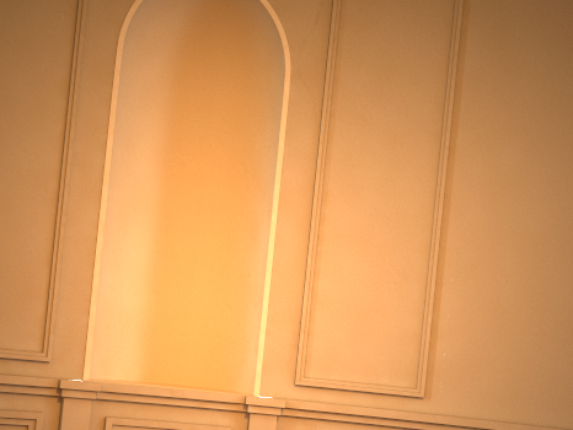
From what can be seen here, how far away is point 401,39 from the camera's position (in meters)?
6.15

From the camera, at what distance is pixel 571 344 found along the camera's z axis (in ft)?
18.8

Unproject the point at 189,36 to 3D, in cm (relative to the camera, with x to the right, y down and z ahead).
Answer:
(-56, -102, 641)

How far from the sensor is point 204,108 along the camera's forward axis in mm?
6446

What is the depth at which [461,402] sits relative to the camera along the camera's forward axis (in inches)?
230

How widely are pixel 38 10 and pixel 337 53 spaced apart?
162cm

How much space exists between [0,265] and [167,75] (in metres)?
1.59

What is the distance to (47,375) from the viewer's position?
219 inches

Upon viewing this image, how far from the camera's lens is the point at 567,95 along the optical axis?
19.5 ft

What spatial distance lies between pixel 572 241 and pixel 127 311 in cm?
247

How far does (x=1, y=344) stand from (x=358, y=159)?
85.1 inches

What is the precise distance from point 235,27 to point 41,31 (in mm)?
1190

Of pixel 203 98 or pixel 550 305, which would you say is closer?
pixel 550 305

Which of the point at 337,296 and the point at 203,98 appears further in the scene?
the point at 203,98

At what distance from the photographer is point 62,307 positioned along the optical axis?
5630 millimetres

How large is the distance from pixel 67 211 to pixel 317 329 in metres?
1.49

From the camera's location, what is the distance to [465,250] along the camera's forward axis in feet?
19.5

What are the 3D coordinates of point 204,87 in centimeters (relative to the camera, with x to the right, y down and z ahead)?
(-48, -73, 646)

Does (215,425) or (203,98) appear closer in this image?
(215,425)

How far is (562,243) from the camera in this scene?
5.83 metres

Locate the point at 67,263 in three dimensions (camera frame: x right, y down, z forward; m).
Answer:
(-1.14, 0.25, 5.66)
